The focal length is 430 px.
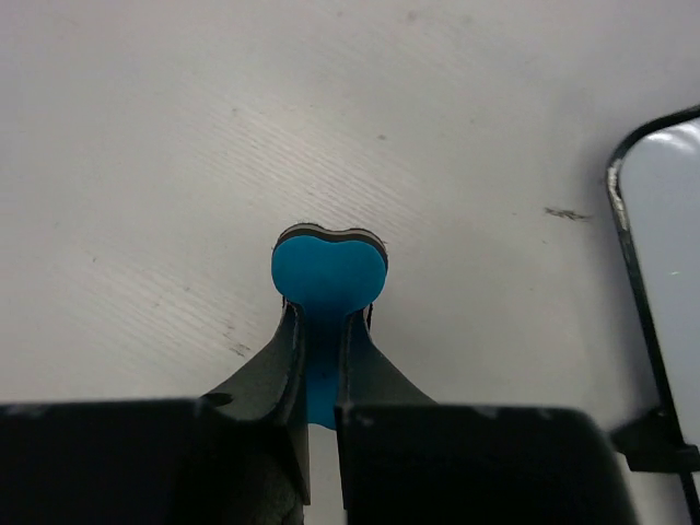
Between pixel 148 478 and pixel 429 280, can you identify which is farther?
pixel 429 280

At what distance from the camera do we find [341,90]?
0.705ft

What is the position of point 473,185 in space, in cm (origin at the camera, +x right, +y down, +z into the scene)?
(6.5, -4.2, 22.3)

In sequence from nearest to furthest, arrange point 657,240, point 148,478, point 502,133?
point 148,478, point 657,240, point 502,133

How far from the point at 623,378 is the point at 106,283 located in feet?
0.91

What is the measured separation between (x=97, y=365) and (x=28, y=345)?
34 mm

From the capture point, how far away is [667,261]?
19.5 cm

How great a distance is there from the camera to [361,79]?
0.706 feet

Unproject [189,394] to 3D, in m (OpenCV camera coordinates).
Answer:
(-0.080, 0.064, 0.216)

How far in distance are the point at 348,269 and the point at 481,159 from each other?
0.13 metres

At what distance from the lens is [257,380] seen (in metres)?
0.09

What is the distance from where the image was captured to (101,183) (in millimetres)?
208

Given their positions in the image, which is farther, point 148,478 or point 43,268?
point 43,268

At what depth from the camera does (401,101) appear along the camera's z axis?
0.22 meters

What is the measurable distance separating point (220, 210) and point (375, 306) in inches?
3.61

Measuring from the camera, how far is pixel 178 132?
0.687 feet

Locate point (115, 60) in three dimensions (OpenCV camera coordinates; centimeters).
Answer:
(-11.2, -10.0, 20.5)

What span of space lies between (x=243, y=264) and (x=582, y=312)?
0.596ft

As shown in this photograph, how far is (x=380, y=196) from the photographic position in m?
0.22

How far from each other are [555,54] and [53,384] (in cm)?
30.6

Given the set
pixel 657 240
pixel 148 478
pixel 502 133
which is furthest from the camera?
pixel 502 133

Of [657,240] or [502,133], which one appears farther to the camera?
[502,133]

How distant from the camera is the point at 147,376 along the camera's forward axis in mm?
214
